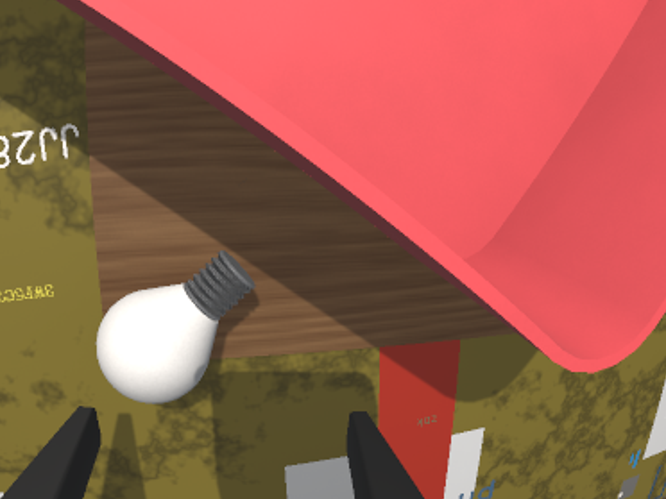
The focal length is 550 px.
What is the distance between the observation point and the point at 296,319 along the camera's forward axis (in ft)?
0.55

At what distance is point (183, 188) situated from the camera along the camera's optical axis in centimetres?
14.9

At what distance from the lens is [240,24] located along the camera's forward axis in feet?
0.46

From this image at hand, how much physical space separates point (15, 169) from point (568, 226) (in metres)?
0.16

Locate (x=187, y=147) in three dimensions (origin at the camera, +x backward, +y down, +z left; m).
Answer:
(-0.147, -0.029, 0.040)

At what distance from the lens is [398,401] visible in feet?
0.62

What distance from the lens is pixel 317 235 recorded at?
0.16 m

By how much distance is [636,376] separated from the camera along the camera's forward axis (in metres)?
0.22

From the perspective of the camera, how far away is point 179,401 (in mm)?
168

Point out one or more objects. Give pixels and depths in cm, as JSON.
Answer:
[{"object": "bulb", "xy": [169, 331], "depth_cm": 13.1}]

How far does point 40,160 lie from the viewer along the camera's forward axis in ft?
0.45

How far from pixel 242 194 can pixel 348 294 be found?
1.80 inches

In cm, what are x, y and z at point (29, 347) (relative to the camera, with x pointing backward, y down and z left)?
(-15.1, 3.0, 9.4)
